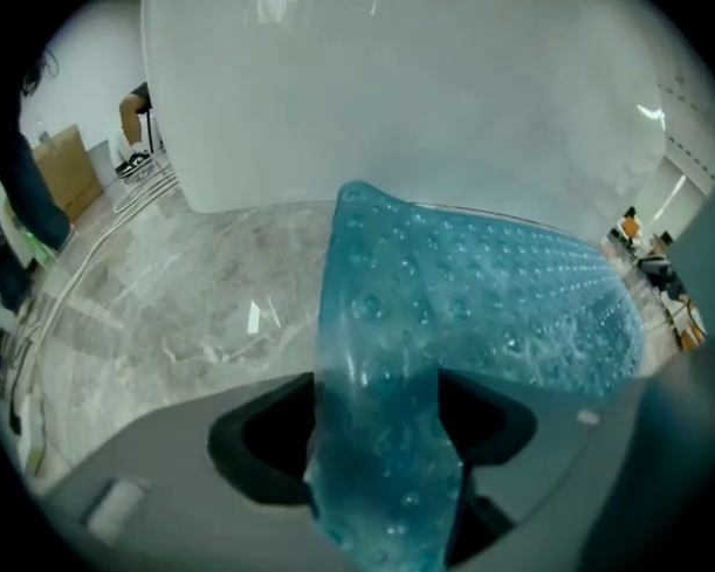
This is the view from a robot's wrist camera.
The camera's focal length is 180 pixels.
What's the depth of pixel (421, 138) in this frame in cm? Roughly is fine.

17

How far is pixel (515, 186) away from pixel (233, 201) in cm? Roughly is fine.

45

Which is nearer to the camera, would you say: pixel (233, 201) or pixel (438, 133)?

pixel (438, 133)

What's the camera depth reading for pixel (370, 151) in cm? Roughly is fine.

18

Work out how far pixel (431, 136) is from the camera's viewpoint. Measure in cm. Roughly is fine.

16

